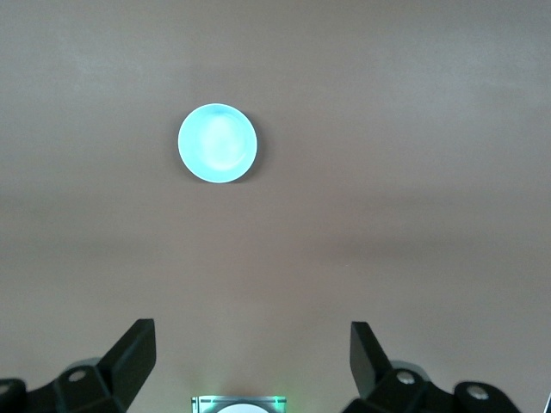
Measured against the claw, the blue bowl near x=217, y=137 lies left.
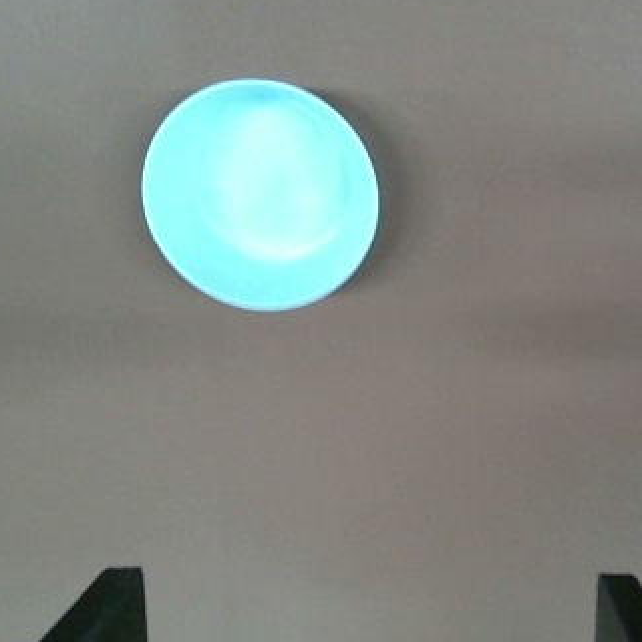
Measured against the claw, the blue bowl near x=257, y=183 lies left.
